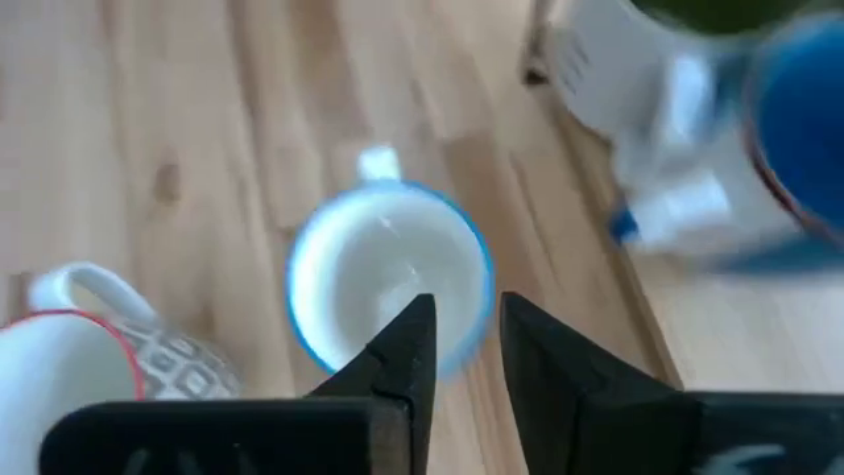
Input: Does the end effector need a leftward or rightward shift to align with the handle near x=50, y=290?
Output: left
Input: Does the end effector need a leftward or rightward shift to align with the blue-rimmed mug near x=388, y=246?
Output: left
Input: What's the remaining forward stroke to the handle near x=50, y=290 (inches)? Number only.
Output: 2.8
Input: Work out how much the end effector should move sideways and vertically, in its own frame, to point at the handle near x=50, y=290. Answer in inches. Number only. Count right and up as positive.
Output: (-7.0, -1.2)
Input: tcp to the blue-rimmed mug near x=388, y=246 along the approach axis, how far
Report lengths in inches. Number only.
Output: 3.6
